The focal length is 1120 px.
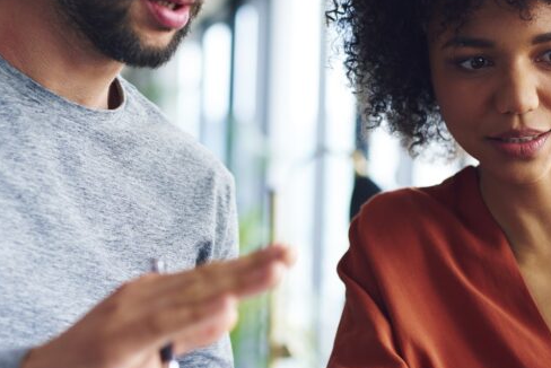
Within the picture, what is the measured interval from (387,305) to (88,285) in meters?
0.36

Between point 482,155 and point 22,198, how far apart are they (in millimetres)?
563

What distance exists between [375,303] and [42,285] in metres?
0.40

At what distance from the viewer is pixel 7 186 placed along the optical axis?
1313mm

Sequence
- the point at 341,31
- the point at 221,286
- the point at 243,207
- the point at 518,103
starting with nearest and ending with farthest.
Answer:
the point at 221,286
the point at 518,103
the point at 341,31
the point at 243,207

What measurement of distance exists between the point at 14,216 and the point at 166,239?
0.68 ft

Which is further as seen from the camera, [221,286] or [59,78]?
[59,78]

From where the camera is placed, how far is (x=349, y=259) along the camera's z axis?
4.74ft

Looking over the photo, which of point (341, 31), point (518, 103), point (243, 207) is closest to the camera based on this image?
point (518, 103)

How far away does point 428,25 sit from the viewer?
1512 mm

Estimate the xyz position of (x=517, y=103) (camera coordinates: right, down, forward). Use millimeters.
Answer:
(281, -94, 1314)

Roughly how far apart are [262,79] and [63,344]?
7149 mm

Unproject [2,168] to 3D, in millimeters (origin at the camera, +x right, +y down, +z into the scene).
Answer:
(-320, -18, 1319)

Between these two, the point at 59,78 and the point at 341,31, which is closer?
the point at 59,78

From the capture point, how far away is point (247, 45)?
28.1 feet

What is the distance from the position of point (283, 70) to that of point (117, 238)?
6.17 m

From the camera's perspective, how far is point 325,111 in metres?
6.52

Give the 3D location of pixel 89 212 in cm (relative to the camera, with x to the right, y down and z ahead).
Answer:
(-23, 4, 137)

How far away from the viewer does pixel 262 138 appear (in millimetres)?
7588

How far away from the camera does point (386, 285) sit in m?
1.38

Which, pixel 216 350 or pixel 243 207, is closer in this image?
pixel 216 350

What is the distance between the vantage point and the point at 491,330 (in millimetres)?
1357

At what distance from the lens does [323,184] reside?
6637 millimetres
